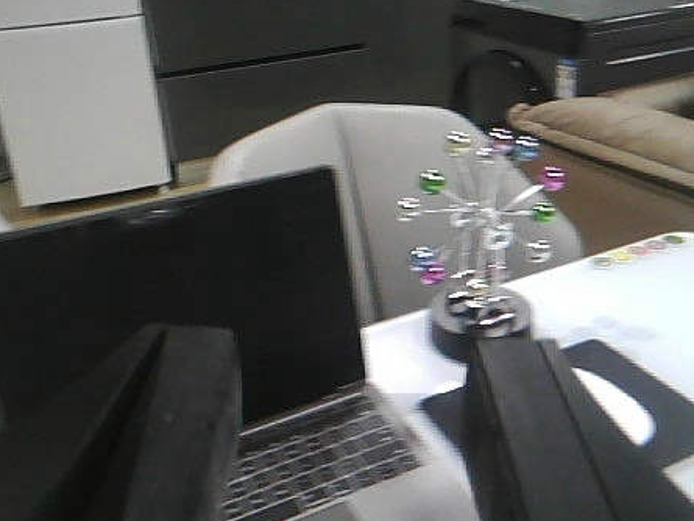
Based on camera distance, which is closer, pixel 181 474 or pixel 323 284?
pixel 181 474

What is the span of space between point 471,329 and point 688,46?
1.524 metres

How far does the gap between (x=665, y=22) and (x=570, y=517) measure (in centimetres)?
203.7

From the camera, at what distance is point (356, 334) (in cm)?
68.9

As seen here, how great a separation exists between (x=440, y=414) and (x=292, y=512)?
0.164 meters

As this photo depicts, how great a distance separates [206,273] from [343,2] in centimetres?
288.1

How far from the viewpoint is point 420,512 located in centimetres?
56.7

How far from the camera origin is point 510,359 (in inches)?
4.14

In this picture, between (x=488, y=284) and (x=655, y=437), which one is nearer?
(x=655, y=437)

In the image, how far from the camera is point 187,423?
96 mm

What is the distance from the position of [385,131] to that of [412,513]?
0.536 metres

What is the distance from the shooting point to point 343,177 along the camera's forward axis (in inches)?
38.26

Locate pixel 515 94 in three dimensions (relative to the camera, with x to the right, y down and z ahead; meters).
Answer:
(0.456, -0.449, 2.040)

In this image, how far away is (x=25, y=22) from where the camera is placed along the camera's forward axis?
2.761m

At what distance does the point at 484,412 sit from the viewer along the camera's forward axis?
99 mm

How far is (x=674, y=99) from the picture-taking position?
1.754 meters

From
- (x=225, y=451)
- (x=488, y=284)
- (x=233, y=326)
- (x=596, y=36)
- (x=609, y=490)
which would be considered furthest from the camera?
(x=596, y=36)

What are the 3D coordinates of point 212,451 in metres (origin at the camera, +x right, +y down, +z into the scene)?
(-0.016, 0.023, 0.094)

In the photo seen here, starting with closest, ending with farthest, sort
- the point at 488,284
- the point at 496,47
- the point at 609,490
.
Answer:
the point at 609,490, the point at 488,284, the point at 496,47

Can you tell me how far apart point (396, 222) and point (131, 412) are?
888mm

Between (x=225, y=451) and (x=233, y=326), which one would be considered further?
(x=233, y=326)

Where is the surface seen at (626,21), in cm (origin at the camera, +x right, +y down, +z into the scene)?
(67.3, -57.7, 181.0)

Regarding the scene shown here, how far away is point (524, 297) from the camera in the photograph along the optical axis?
0.838 metres
